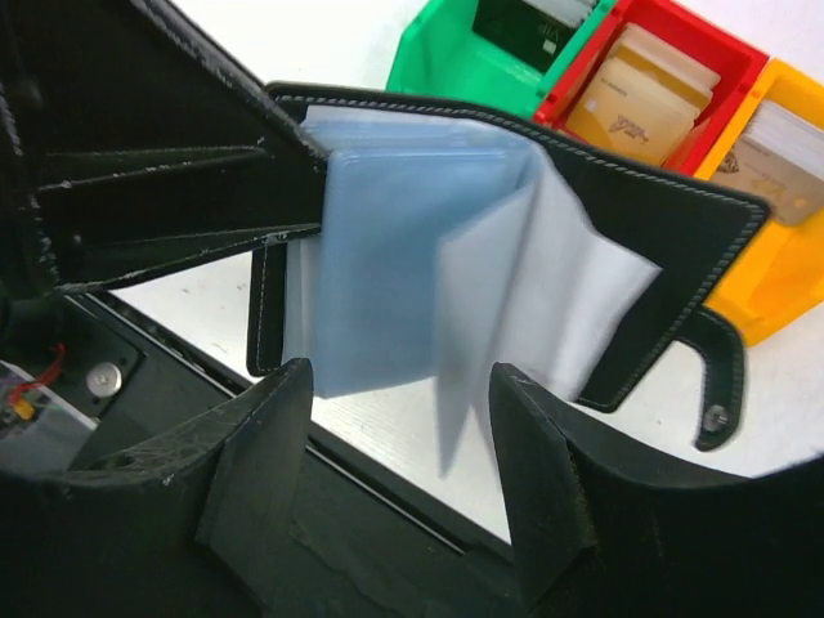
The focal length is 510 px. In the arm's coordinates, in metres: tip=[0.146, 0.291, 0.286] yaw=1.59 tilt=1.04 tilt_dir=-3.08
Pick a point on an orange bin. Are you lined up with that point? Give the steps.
Orange bin: at (774, 283)
Where the gripper would land if it went straight down: (405, 374)
Error right in the picture ≈ 0.280 m
Error up in the picture ≈ 0.081 m
Picture right, in the arm's axes = (cos(yaw), sin(yaw)) = (cos(1.59), sin(1.59)) = (-0.019, 1.000)
Picture up, in the arm's axes = (-sin(yaw), cos(yaw)) = (-1.000, -0.019)
Move = error right * picture right + error up * picture up = 0.280 * (-0.019, 1.000) + 0.081 * (-1.000, -0.019) = (-0.086, 0.278) m
New position = tip + move = (0.146, 0.291) + (-0.086, 0.278) = (0.060, 0.569) m
Length of the move = sqrt((-0.086)^2 + 0.278^2) = 0.291 m
Lined up (within 0.02 m)? 0.291 >= 0.02, so no
